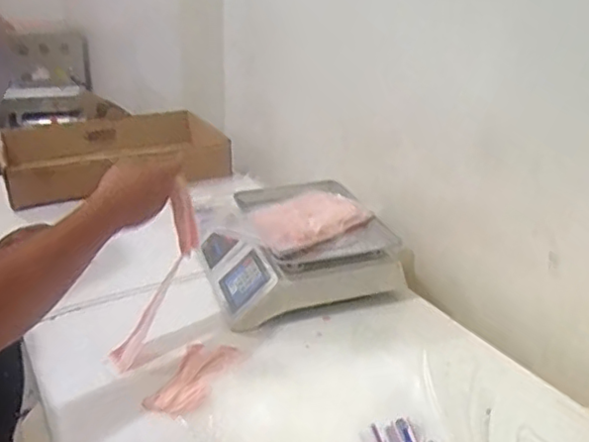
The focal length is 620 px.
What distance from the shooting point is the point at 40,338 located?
41.03 inches

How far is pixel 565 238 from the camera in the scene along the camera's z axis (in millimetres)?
931

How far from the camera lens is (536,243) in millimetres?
990

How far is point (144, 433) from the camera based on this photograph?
822 mm

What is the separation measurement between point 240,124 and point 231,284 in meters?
0.982

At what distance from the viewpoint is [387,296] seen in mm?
1091

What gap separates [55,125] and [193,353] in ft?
5.789

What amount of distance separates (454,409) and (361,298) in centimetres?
28.3

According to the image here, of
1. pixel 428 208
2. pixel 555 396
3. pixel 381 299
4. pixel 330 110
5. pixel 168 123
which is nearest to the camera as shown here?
pixel 555 396

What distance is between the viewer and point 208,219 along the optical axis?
4.682ft

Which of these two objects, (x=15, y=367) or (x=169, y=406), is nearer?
(x=169, y=406)

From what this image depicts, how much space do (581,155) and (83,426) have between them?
802mm

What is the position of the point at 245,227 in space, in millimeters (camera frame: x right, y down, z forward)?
(-95, 12, 1194)

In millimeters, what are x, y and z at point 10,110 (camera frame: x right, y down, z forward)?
(-1193, -464, 2624)

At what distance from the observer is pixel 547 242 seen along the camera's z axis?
967mm

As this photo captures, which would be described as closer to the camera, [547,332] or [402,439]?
[402,439]

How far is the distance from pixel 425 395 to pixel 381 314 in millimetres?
207

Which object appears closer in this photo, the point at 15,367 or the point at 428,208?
the point at 15,367

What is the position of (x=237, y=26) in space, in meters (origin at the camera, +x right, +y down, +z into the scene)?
(-0.181, -0.614, 1.956)

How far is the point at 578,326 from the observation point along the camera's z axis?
3.031 feet

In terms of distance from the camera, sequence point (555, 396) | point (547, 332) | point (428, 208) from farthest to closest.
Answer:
point (428, 208)
point (547, 332)
point (555, 396)

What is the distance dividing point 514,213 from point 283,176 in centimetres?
84.1

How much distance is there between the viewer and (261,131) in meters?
1.910
